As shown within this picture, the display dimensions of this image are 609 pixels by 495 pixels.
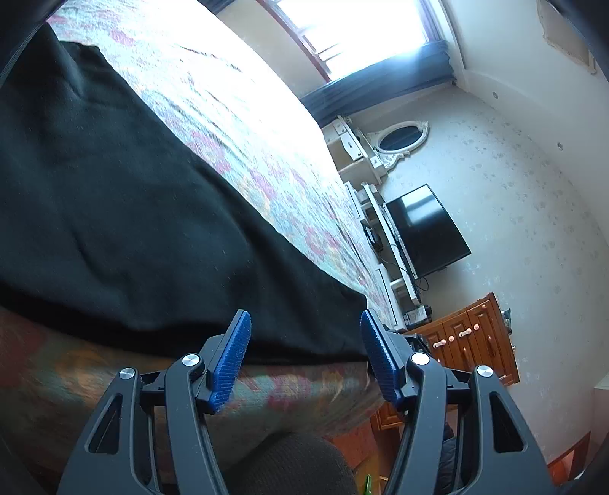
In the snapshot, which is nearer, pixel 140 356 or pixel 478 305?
pixel 140 356

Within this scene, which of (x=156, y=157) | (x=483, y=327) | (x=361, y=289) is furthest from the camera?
(x=483, y=327)

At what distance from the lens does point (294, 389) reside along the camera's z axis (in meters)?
0.215

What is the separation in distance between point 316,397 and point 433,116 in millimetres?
3500

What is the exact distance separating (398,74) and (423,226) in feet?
7.598

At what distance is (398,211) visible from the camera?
2.076m

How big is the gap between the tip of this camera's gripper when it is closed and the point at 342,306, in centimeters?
30.1

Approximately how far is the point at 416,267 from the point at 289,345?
5.764ft

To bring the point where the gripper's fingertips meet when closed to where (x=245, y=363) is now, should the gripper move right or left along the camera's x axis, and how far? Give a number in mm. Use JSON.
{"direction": "left", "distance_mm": 49}

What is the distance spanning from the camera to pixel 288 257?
29.6cm

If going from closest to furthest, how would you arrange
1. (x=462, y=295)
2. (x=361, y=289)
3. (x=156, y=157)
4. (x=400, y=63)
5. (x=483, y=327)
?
(x=156, y=157), (x=361, y=289), (x=483, y=327), (x=462, y=295), (x=400, y=63)

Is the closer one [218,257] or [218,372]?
[218,372]

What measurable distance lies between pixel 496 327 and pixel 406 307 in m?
0.770

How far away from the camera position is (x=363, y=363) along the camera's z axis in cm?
39.9

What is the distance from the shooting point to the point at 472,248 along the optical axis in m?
1.731

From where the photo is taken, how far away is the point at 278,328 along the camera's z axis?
234 millimetres

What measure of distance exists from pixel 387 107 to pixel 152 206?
3.712 metres

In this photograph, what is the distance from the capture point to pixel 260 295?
9.26 inches

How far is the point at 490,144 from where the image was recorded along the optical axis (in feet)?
6.115

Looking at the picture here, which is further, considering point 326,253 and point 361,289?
point 361,289

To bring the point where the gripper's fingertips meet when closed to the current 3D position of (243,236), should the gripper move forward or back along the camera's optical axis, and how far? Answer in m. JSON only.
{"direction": "forward", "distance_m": 0.121}

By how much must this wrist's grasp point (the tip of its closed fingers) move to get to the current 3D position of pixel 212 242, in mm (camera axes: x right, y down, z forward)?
(-85, -47, 75)

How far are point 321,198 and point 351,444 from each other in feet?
4.306

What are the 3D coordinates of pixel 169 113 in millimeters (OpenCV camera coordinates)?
(-167, -176, 215)

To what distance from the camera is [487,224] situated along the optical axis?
5.559 feet

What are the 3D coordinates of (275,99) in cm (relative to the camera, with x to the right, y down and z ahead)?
(-11.3, -61.2, 77.1)

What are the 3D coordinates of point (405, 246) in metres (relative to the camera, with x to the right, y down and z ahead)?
(0.854, -0.079, 1.871)
